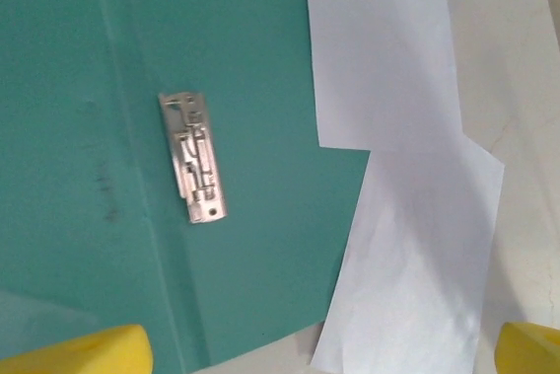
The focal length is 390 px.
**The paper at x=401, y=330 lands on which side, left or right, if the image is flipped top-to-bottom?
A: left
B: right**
B

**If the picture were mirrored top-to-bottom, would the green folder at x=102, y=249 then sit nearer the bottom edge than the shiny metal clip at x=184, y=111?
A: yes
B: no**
B

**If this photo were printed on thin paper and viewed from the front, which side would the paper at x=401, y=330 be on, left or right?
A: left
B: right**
B

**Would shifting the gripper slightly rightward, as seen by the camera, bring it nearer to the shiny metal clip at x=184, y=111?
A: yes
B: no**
B

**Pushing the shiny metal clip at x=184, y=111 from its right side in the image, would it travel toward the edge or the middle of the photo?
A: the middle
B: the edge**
B

